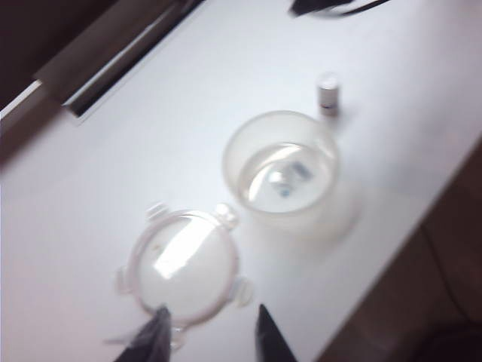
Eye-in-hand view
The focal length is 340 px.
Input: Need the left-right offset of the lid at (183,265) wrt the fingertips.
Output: 0.085 m to the left.
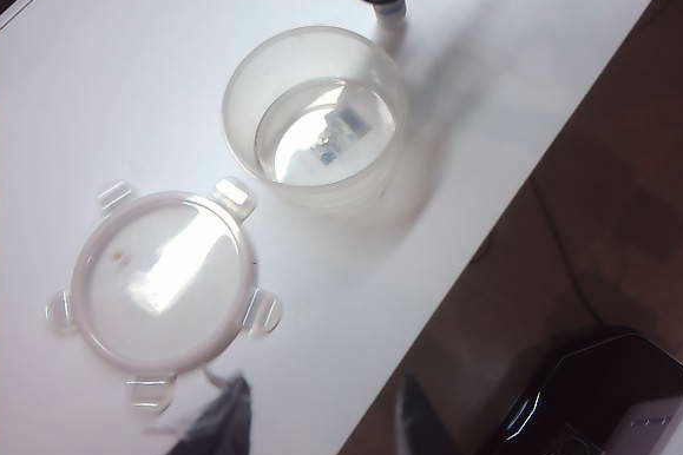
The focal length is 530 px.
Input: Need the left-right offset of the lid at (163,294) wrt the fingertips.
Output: 0.181 m to the left.
